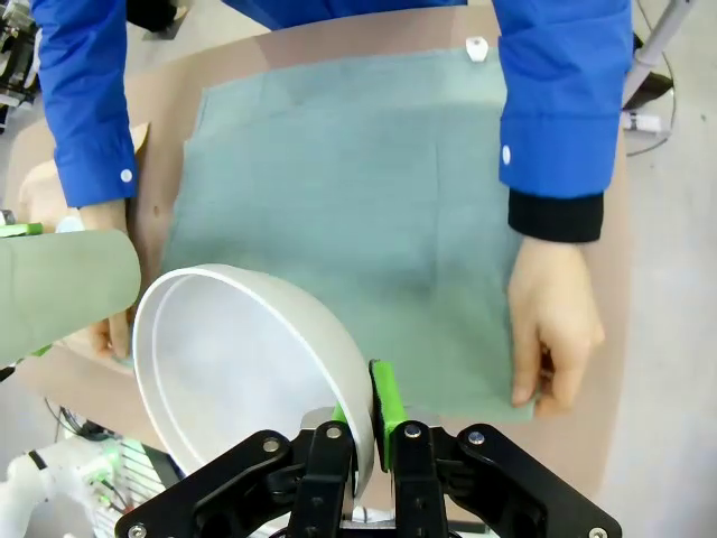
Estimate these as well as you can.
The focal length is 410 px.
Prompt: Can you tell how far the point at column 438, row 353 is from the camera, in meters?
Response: 0.406

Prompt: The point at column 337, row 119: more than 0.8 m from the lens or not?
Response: no

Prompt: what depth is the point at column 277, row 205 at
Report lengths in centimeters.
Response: 45.5

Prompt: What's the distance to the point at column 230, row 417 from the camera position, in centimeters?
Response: 19.6

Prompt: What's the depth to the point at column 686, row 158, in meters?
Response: 1.027

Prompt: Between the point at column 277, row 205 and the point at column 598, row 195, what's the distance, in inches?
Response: 13.2

